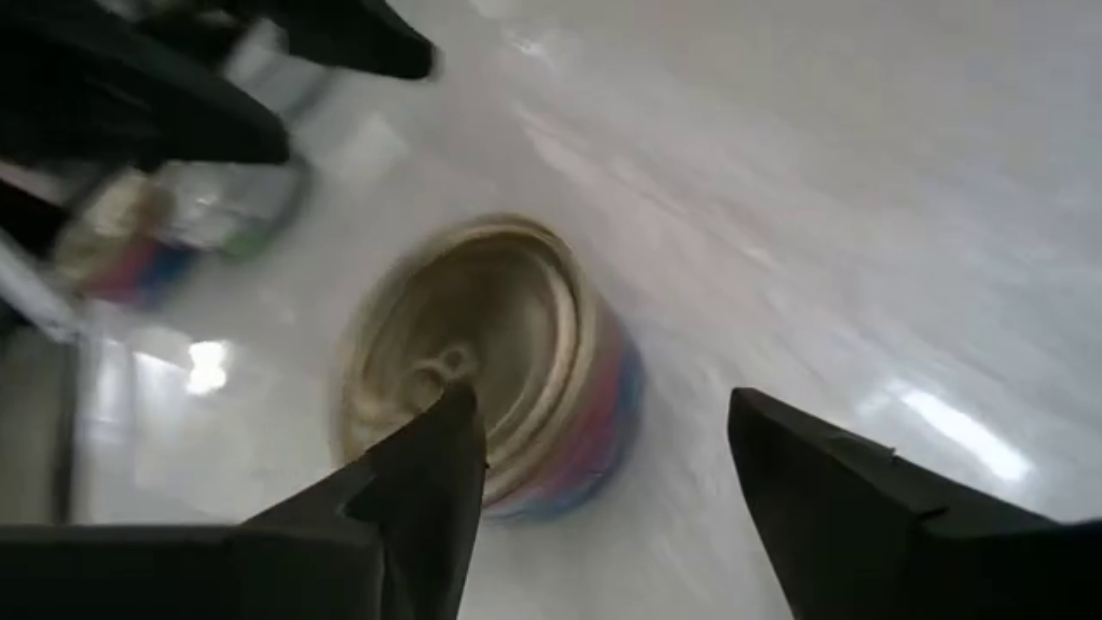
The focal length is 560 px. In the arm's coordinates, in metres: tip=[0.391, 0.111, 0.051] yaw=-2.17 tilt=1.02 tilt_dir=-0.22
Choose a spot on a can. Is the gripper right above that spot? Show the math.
Can: at (484, 316)
Going straight down, the gripper lands at: (699, 470)
Gap right in the picture: about -0.042 m
Gap up in the picture: about 0.038 m
Picture right, in the arm's axes = (cos(yaw), sin(yaw)) = (cos(-2.17), sin(-2.17)) = (-0.564, -0.826)
Picture up, in the arm's axes = (-sin(yaw), cos(yaw)) = (0.826, -0.564)
Move = gap right * picture right + gap up * picture up = -0.042 * (-0.564, -0.826) + 0.038 * (0.826, -0.564) = (0.055, 0.013) m
Target = tip + move = (0.391, 0.111) + (0.055, 0.013) = (0.446, 0.124) m
Distance to move = sqrt(0.055^2 + 0.013^2) = 0.057 m
Lined up (within 0.02 m)? 0.057 >= 0.02, so no
